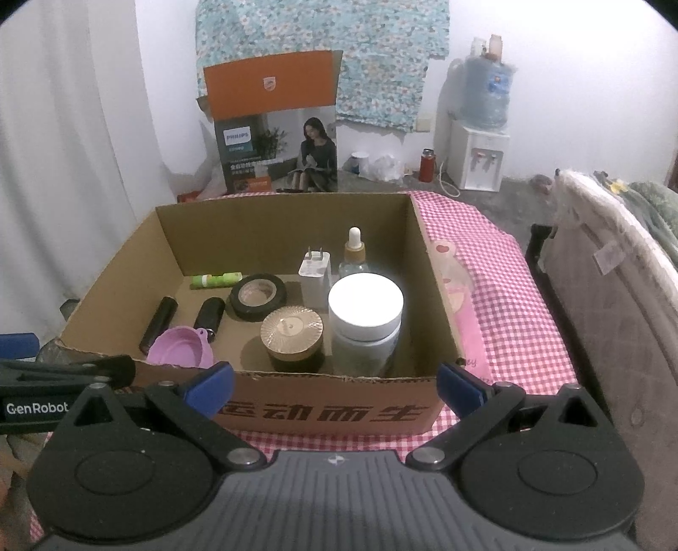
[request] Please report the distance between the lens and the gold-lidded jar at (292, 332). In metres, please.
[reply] Approx. 0.269 m.
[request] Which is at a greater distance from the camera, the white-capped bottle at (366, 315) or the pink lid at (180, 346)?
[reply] The pink lid.
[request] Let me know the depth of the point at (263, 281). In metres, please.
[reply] Approx. 0.358 m.
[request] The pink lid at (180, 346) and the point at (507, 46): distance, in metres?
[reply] Approx. 1.867 m.
